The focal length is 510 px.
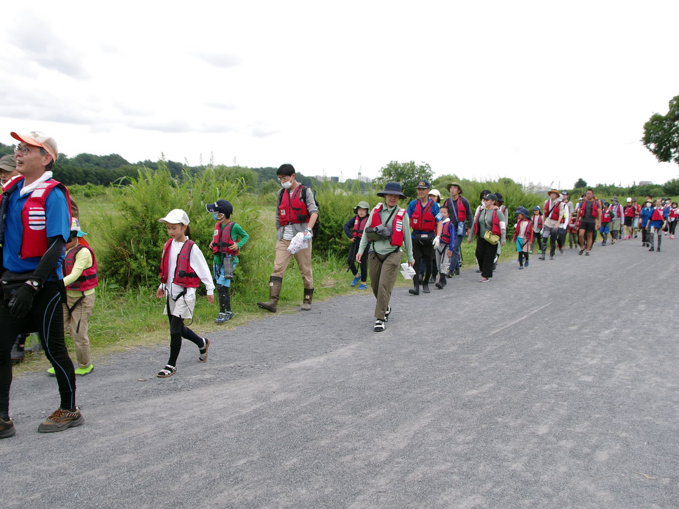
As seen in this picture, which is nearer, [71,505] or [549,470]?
[71,505]

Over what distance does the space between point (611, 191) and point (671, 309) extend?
39046 mm

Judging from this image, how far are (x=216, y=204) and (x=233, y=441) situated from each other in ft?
14.8

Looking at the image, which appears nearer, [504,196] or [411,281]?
[411,281]

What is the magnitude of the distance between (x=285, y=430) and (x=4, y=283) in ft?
7.63

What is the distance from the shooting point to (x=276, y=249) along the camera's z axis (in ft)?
27.7

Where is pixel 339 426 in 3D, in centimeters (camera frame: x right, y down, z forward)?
(0, 136, 411)

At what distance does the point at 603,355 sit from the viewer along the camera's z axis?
629cm

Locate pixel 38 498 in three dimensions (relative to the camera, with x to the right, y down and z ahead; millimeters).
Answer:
(-1738, 1410, 2971)

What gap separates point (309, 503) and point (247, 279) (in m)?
6.77

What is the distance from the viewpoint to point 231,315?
7.87 metres

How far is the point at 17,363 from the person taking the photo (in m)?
5.51

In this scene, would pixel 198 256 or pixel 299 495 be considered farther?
pixel 198 256

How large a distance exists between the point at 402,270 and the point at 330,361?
2191 millimetres

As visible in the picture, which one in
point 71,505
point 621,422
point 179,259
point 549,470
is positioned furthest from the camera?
point 179,259

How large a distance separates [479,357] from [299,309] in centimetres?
361

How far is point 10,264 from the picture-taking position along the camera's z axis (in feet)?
12.2

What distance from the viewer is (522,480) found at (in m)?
3.38

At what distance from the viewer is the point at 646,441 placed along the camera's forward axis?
4.01m

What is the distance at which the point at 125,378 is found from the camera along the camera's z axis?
17.0ft

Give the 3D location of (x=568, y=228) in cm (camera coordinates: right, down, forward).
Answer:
(900, -102, 2035)

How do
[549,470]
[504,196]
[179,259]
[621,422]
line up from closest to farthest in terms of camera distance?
1. [549,470]
2. [621,422]
3. [179,259]
4. [504,196]

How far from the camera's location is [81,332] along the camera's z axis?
17.6ft
